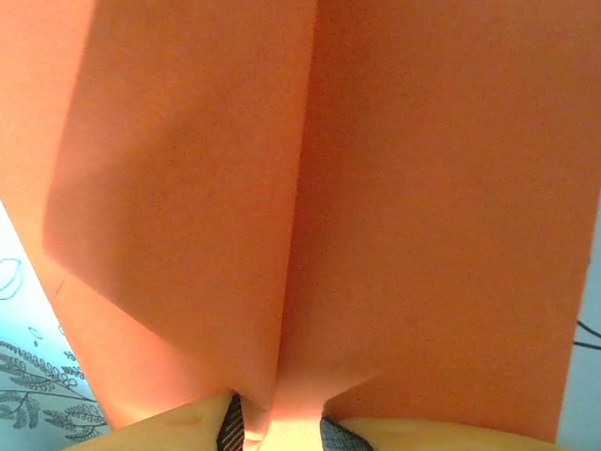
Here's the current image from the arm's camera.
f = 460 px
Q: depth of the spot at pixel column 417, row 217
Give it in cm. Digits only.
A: 6.2
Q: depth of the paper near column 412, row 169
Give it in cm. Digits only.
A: 6.0
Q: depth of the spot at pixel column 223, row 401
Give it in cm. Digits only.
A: 8.3
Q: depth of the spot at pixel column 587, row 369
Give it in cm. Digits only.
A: 6.3
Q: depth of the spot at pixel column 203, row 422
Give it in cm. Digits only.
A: 7.5
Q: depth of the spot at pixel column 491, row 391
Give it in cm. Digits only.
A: 6.9
